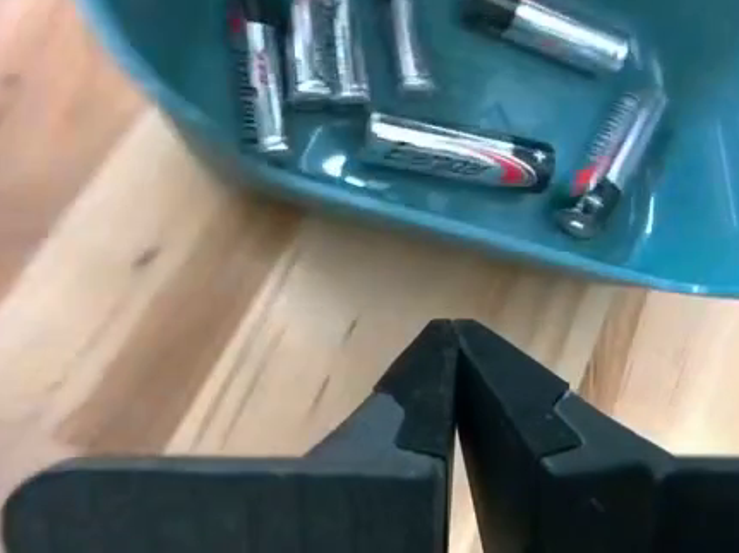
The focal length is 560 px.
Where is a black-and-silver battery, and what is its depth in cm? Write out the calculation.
Position in the image: (482, 158)
Endpoints: (453, 178), (461, 129)
Apparent span = sqrt((461 - 453)**2 + (178 - 129)**2) = 50 px
Actual span ~ 1.2 cm
Depth = focal length * actual span / apparent span = 560 * 1.2 / 50 = 13.4 cm
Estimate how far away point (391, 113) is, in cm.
14.4
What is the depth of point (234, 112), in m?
0.132
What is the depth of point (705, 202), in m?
0.155
